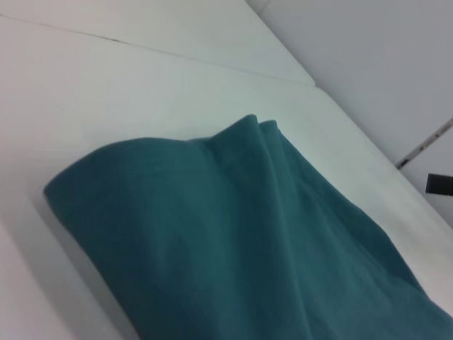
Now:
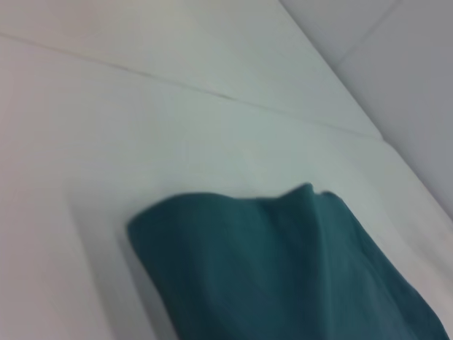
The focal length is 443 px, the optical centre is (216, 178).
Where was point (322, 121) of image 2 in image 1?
[243, 67]
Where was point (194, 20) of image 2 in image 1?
out of view
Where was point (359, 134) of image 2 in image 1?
[289, 80]
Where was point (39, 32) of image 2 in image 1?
out of view
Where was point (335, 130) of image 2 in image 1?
[260, 76]
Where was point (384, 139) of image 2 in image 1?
[317, 85]
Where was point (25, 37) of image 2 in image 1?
out of view
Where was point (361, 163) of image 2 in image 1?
[291, 111]
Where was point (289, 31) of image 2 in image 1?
out of view
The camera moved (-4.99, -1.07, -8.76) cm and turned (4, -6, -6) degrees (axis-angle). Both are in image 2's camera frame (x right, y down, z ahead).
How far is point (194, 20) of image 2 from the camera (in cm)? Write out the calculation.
In image 1: out of view, so can't triangulate
Depth: about 59.2 cm
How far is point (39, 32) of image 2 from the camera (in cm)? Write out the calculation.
In image 1: out of view, so can't triangulate
Depth: about 34.9 cm
